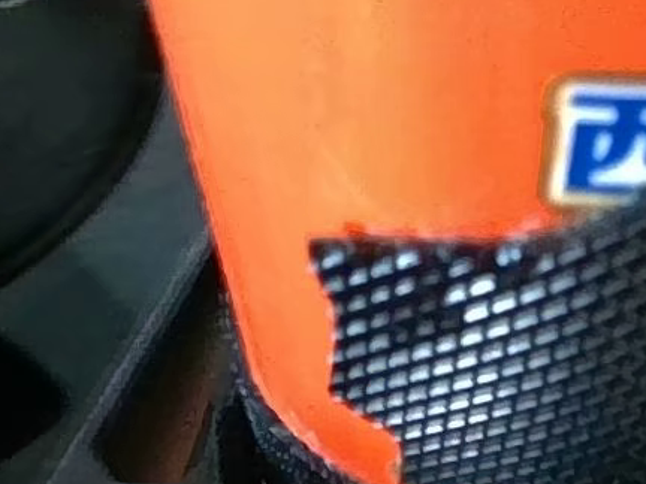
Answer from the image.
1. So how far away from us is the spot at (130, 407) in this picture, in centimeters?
9.5 cm.
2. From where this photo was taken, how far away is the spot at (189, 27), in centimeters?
5.7 cm.
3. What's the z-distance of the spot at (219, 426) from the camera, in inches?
3.6 in.
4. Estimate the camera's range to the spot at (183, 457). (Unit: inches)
3.7 in.
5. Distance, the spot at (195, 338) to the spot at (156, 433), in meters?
0.012 m.
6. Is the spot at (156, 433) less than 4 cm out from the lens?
No.
